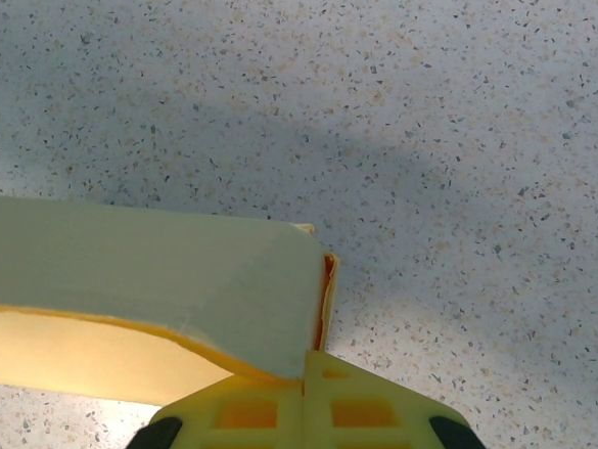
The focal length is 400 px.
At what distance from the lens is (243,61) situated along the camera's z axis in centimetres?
22.1

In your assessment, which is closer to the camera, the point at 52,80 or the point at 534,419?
the point at 534,419

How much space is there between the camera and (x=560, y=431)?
0.18 metres

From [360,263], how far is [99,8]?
212 millimetres

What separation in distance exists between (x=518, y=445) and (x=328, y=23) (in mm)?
231

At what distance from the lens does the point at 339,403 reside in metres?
0.07

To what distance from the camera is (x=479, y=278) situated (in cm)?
19.3

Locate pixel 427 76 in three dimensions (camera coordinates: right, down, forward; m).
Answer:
(0.068, -0.078, 0.210)

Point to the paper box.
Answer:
(142,271)

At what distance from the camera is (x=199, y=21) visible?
0.744 ft

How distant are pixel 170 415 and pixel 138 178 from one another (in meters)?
0.17

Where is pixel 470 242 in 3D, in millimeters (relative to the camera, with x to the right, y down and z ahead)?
(84, 9, 196)

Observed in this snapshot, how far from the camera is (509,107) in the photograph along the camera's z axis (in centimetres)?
20.4

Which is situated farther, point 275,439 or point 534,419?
point 534,419

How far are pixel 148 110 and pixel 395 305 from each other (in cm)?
16.8

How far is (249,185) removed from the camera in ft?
0.69

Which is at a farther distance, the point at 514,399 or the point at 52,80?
the point at 52,80

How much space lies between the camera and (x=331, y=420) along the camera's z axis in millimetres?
65
